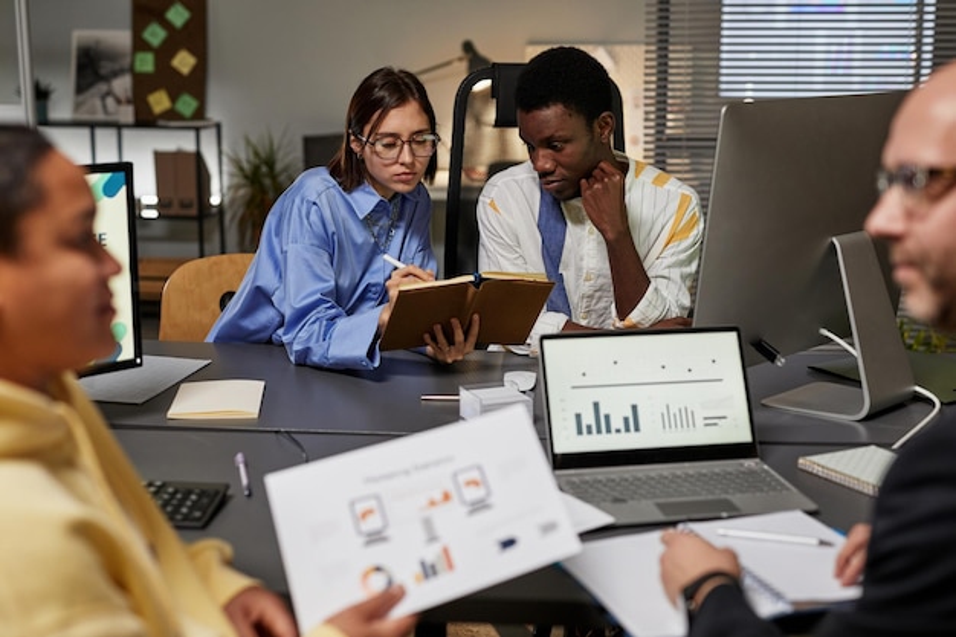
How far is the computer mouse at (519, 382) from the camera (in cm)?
203.5
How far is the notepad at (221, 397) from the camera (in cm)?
190.5
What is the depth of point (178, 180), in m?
5.133
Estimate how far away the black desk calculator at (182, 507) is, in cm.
147.2
